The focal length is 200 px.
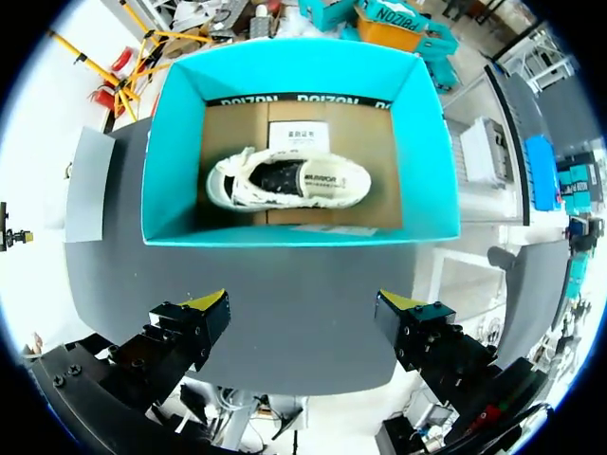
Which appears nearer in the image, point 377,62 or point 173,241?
point 173,241

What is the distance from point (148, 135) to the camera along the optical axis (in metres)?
0.345

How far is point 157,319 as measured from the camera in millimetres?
64

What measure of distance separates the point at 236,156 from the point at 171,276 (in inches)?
11.38

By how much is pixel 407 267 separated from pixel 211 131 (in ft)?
1.557

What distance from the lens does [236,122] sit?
34.1 centimetres

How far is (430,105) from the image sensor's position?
213mm

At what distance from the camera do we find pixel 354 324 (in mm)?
353

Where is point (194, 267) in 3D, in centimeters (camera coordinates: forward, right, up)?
(34.9, -21.5, -8.4)

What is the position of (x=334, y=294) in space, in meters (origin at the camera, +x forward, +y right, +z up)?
(0.351, 0.056, -0.127)

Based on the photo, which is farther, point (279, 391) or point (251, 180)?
point (279, 391)

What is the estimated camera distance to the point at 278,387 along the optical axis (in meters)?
0.355

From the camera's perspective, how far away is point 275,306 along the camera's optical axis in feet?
1.150

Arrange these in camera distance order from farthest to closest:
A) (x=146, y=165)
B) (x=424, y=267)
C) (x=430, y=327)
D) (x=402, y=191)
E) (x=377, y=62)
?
(x=424, y=267) → (x=402, y=191) → (x=377, y=62) → (x=146, y=165) → (x=430, y=327)

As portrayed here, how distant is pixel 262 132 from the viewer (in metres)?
0.343

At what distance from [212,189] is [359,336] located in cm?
38.8

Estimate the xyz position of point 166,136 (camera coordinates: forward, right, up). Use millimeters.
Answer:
(225, -204, 132)

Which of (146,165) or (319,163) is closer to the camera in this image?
(146,165)

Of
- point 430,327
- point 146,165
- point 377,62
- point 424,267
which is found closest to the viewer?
point 430,327

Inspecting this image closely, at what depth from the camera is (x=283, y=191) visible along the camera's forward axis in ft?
0.887

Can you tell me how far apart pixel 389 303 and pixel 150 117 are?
1.971ft

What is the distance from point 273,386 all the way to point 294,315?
21.5cm

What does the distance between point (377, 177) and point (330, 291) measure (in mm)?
226
